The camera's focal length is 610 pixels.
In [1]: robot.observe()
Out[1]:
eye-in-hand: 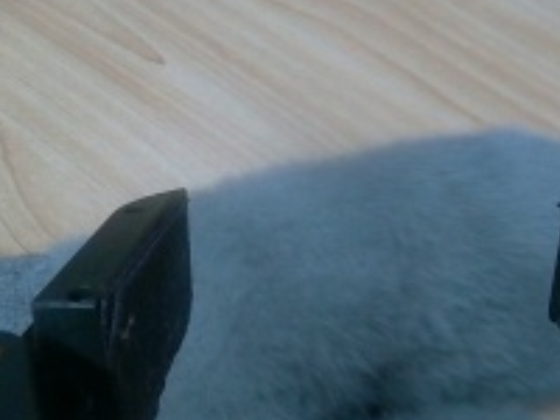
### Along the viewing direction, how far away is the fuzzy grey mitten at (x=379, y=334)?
5.4in.

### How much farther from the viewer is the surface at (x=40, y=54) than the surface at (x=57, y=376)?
6.5in.

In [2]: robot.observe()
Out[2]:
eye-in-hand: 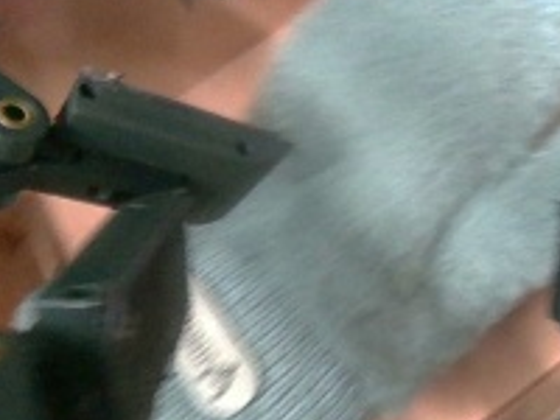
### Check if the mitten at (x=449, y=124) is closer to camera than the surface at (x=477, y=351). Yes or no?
Yes.

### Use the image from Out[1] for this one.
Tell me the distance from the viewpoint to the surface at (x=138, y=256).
3.2in.

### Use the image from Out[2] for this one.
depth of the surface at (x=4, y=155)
3.4in.

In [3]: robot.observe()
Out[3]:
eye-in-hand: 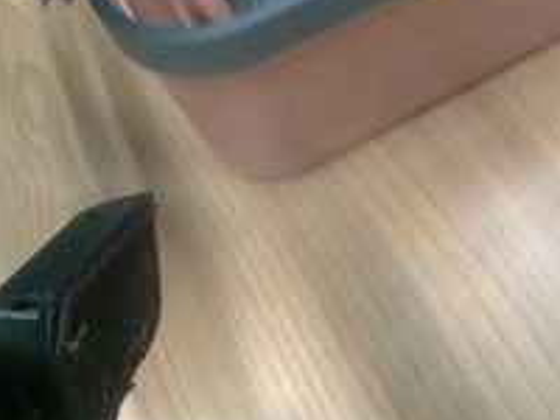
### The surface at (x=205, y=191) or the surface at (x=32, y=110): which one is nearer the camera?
The surface at (x=205, y=191).

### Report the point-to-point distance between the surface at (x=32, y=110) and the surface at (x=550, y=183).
8.7in.

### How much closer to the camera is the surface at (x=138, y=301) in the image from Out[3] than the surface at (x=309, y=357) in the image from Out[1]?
1.8in.

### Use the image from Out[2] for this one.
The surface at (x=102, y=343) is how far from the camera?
2.7in.

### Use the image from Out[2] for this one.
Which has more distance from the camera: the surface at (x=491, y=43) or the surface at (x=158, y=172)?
The surface at (x=491, y=43).

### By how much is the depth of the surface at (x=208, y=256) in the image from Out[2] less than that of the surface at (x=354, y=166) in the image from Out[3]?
2.6in.

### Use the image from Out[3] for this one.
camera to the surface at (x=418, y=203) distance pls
8.6in.

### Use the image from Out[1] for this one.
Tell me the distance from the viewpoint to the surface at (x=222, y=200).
6.2in.

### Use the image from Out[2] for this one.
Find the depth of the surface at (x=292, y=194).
6.6in.

